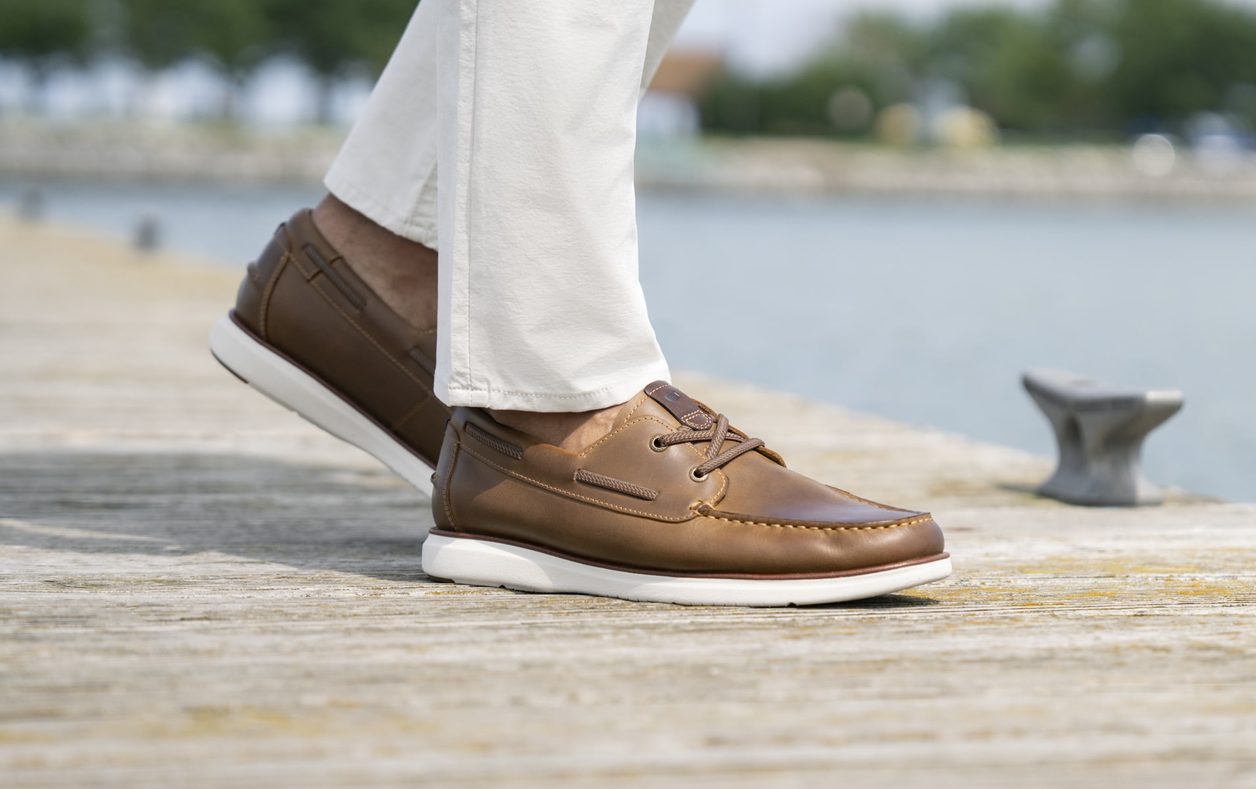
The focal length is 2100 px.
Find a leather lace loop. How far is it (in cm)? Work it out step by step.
Location: (713, 445)
Edge pixels: (652, 444), (763, 444)
Apparent size = 763 - 652 = 111 px
Actual size ~ 6.5 cm
Depth = focal length * actual size / apparent size = 2100 * 6.5 / 111 = 123.0 cm
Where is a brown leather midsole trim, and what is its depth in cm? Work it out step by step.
Location: (681, 573)
Edge pixels: (429, 532), (945, 558)
Apparent size = sqrt((945 - 429)**2 + (558 - 532)**2) = 517 px
Actual size ~ 29.3 cm
Depth = focal length * actual size / apparent size = 2100 * 29.3 / 517 = 119.0 cm
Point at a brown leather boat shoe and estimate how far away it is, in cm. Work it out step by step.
Location: (665, 517)
Edge pixels: (434, 490), (947, 554)
Apparent size = sqrt((947 - 434)**2 + (554 - 490)**2) = 517 px
Actual size ~ 29.9 cm
Depth = focal length * actual size / apparent size = 2100 * 29.9 / 517 = 121.5 cm
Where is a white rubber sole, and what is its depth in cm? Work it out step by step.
Location: (650, 587)
Edge pixels: (423, 564), (940, 579)
Apparent size = sqrt((940 - 423)**2 + (579 - 564)**2) = 517 px
Actual size ~ 29.8 cm
Depth = focal length * actual size / apparent size = 2100 * 29.8 / 517 = 121.0 cm
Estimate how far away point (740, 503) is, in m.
1.212
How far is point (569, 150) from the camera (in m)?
1.182
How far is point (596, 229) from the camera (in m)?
1.193
